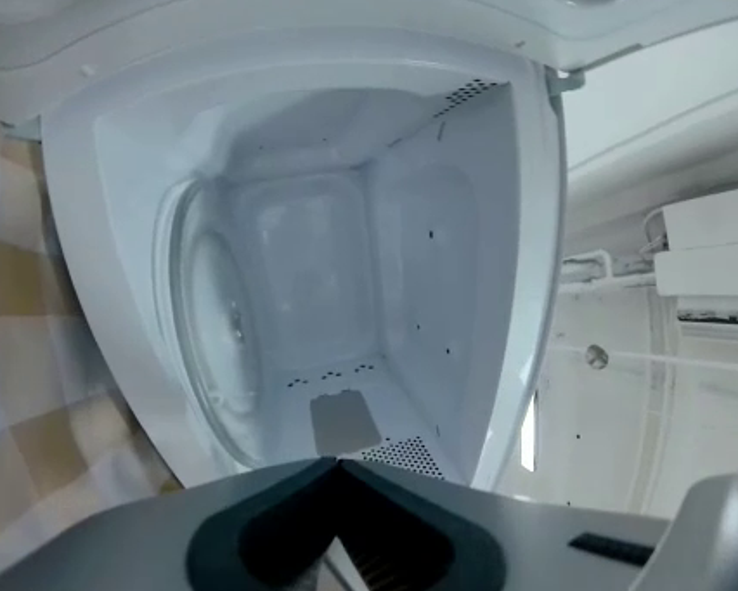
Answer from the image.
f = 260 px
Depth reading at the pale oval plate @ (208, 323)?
Around 169mm
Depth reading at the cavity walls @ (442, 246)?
Around 214mm
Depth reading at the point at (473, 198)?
Around 150mm
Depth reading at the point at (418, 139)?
Around 187mm
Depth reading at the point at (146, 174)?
Around 99mm
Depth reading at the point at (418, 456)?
Around 217mm
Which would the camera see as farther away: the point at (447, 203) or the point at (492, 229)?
The point at (447, 203)
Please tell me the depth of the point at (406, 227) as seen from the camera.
Around 271mm
